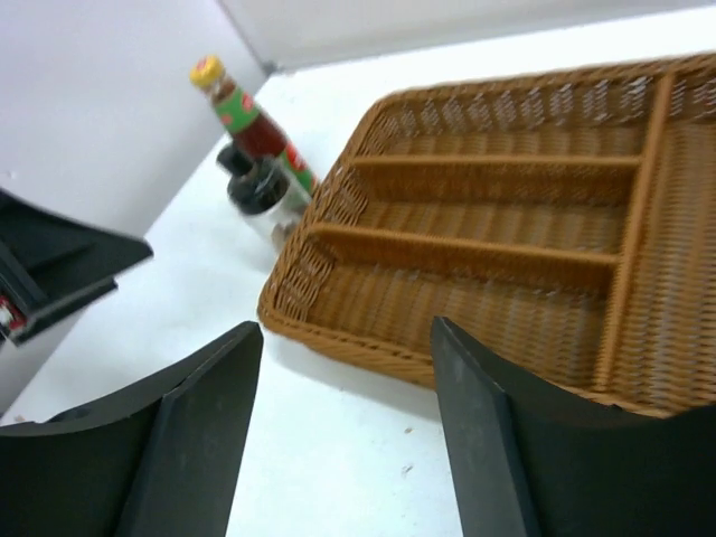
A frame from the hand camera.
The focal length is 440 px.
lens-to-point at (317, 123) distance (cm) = 63
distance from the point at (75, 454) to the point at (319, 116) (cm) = 64
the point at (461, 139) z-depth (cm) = 46
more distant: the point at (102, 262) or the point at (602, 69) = point at (602, 69)
